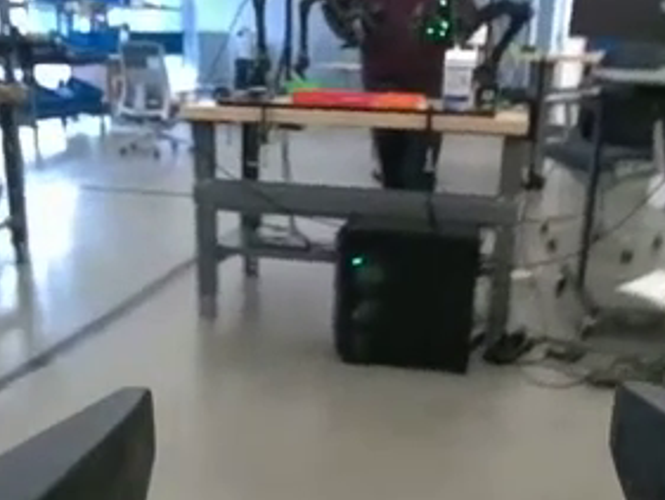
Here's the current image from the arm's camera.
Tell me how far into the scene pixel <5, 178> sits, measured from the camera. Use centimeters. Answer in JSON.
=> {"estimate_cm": 375.3}
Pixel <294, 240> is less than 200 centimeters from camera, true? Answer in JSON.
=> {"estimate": false}
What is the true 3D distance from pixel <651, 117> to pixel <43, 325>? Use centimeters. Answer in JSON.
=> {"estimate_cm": 254.2}
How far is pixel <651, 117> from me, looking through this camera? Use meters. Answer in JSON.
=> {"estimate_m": 3.050}
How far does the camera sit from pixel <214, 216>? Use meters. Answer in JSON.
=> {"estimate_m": 3.157}
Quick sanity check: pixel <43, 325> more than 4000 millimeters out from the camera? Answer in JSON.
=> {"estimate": false}
